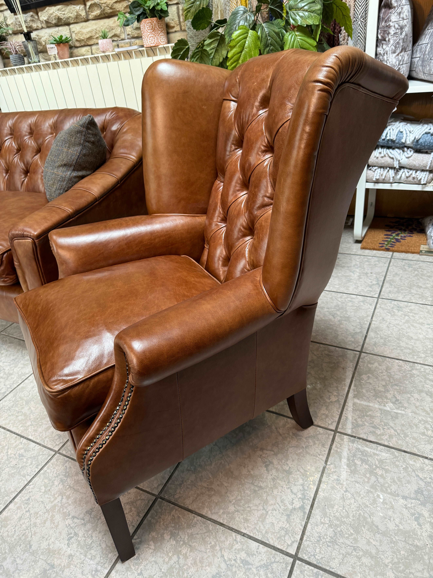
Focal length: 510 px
Measured point to point, the grey tweed cushion at (x=73, y=156) and the coir doormat at (x=395, y=235) are 1.67 m apart.
The z-distance from the camera to the leather seat cushion at (x=94, y=326) is 1.28 m.
Measured from the camera, the grey tweed cushion at (x=73, y=156) is 2.04 m away.
